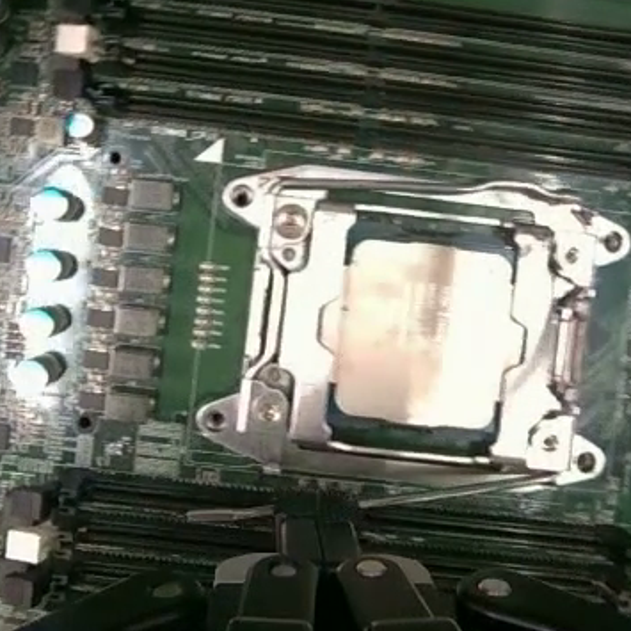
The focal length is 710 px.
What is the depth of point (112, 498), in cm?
17.3
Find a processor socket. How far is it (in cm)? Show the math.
Location: (420, 306)
Edges: (250, 312), (581, 344)
Span in pixels = √((581 − 250)² + (344 − 312)²) = 333 px
Actual span ≈ 8.2 cm
Depth = focal length × actual span / span in pixels = 710 × 8.2 / 333 = 17.5 cm
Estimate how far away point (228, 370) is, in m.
0.177
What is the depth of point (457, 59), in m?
0.177
